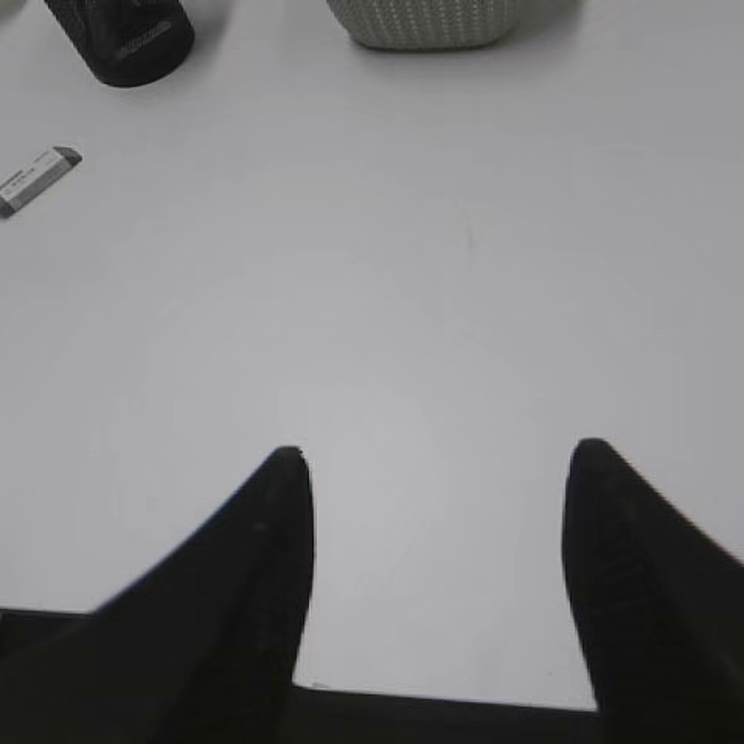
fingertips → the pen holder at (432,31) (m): 0.430
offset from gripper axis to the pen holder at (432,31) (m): 0.003 to the right, then 0.052 up
